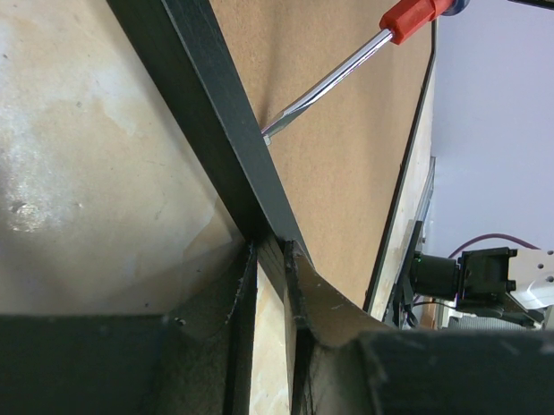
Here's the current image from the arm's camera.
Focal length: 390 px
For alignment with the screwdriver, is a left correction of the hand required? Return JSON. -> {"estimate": false}
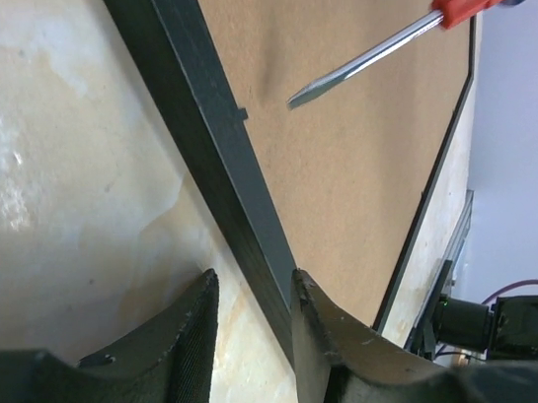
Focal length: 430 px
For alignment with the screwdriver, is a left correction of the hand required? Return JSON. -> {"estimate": false}
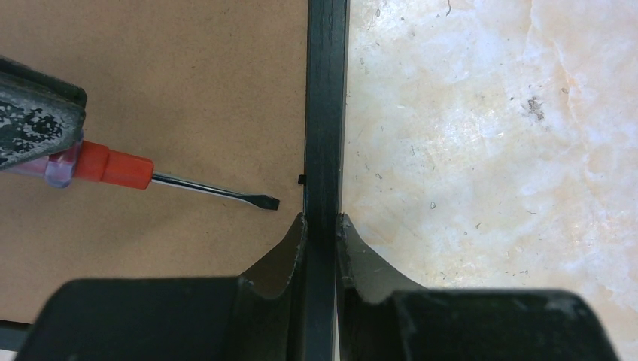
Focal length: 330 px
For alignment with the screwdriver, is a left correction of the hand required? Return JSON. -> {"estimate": true}
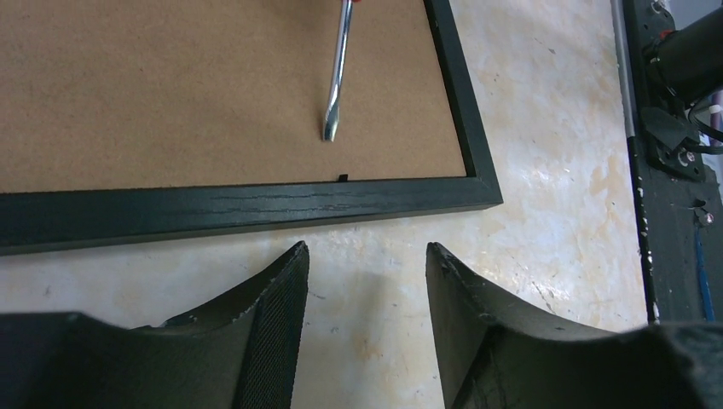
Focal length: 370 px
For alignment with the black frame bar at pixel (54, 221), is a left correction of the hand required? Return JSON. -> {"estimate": true}
